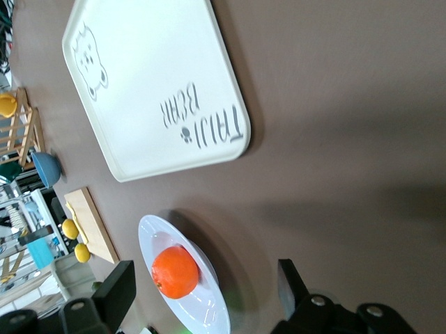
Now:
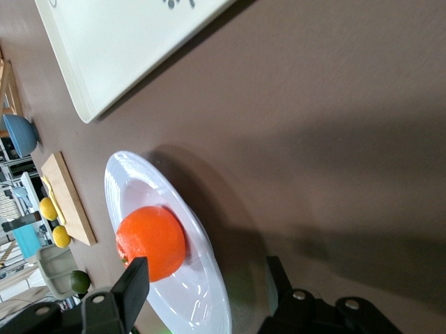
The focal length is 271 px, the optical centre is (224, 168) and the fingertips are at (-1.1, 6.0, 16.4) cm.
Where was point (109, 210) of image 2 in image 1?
[142, 248]
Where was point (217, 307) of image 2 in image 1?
[220, 314]
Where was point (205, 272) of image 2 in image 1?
[212, 291]
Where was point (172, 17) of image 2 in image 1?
[187, 147]
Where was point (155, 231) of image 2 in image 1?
[179, 266]
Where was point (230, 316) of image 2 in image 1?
[229, 319]
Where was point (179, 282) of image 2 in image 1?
[195, 297]
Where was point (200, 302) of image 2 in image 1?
[210, 310]
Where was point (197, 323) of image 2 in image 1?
[208, 324]
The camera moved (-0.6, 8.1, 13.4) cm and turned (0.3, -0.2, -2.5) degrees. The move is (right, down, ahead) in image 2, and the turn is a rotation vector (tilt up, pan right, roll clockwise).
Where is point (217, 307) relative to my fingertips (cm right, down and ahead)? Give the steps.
Same point in image 1: (220, 314)
Lens distortion: small
With the camera's turn undone = (220, 314) rotated by (-0.3, 0.2, 2.5) degrees = (215, 316)
Parallax in y = 316 − 307 = 9 px, too small to triangulate
Depth by eye ≈ 22.2 cm
Right of the camera ≈ -0.6 cm
Down from the camera ≈ 11.6 cm
Offset = (right, down, depth) − fingertips = (-0.6, 11.6, 22.2) − (-1.1, 6.0, 16.4) = (0.5, 5.6, 5.8) cm
Between the fingers? no
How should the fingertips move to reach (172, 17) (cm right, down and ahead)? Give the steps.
Same point in image 1: (187, 147)
Lens distortion: small
With the camera's turn undone = (187, 147) rotated by (-0.3, 0.2, 2.5) degrees = (189, 147)
Parallax in y = 147 − 17 = 130 px
Pixels from centre = 147 − 168 = -21 px
Depth = (focal length × move down − pixels from centre × move ahead) / parallax = (271 × 8.1 − (-21) × 13.4) / 130 = (2195.1 − (-281.4)) / 130 = 2476.5 / 130 = 19.1 cm
Right of the camera ≈ -3.7 cm
Down from the camera ≈ -10.8 cm
Offset = (right, down, depth) − fingertips = (-3.7, -10.8, 19.1) − (-1.1, 6.0, 16.4) = (-2.6, -16.8, 2.7) cm
Between the fingers? no
